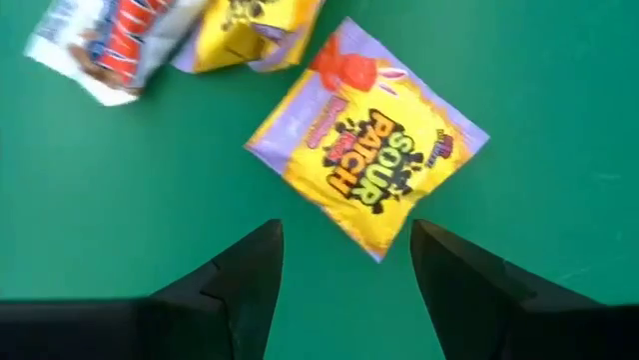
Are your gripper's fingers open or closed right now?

They are open, with a gap between them.

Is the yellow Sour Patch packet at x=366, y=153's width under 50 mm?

no

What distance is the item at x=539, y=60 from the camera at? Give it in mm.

138 mm

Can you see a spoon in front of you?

No, there's no spoon in view.

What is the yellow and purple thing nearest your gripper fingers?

It is a packet of Sour Patch Kids candy.

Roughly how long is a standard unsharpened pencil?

About 19 centimetres.

